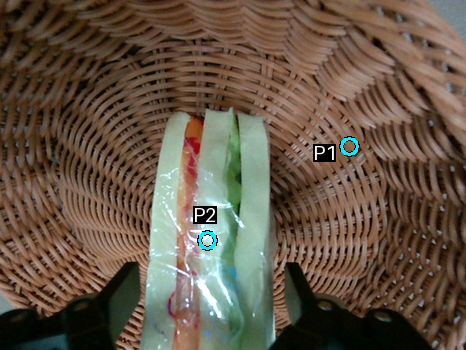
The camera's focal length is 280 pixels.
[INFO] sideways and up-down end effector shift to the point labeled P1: 0.070 meters to the right, 0.071 meters up
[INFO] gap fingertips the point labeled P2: 0.058 meters
